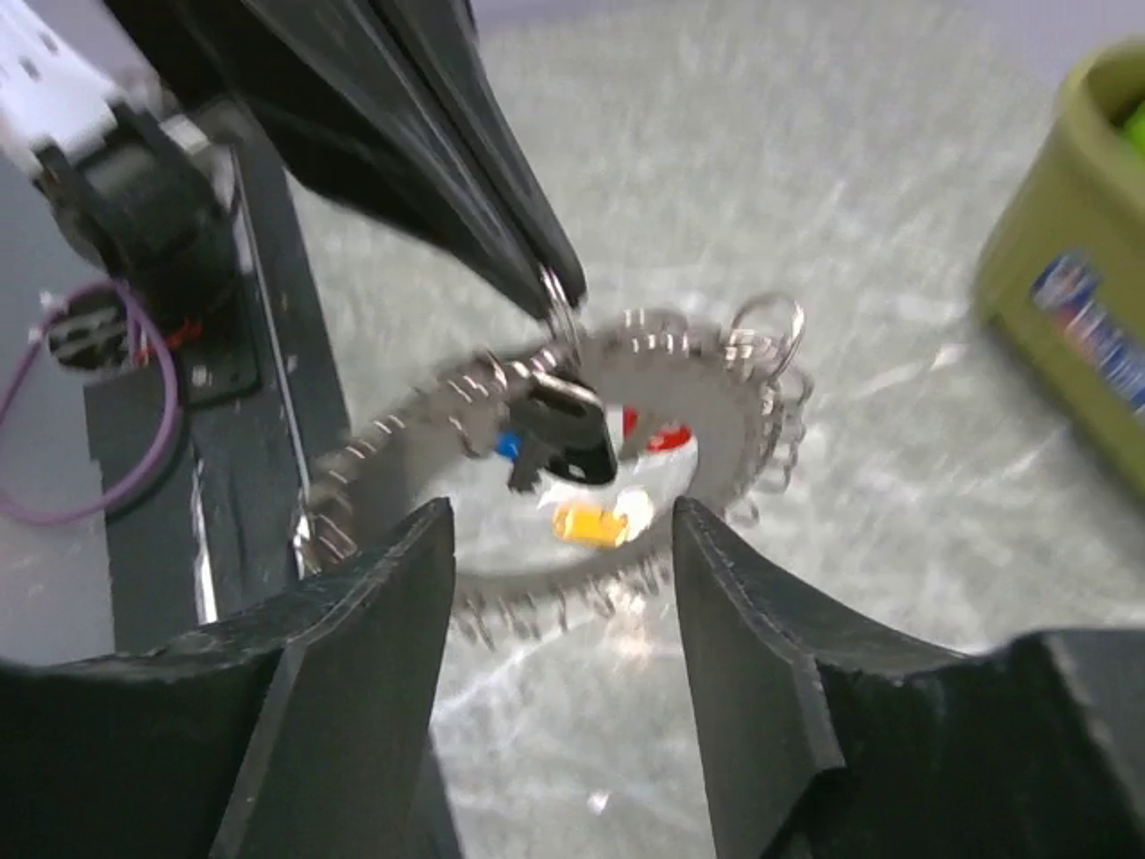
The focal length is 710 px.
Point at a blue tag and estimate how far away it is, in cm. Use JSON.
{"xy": [1063, 294], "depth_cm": 43.3}
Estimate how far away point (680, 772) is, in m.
0.372
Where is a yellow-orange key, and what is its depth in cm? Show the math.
Location: (578, 523)
Edge pixels: (553, 518), (627, 531)
Span in pixels = sqrt((627 - 553)^2 + (531 - 518)^2) = 75 px
Physical span ≈ 4.7 cm
Depth = focal length * physical span / span in pixels = 710 * 4.7 / 75 = 44.5 cm
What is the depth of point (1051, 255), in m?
0.432
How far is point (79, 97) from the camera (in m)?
0.382
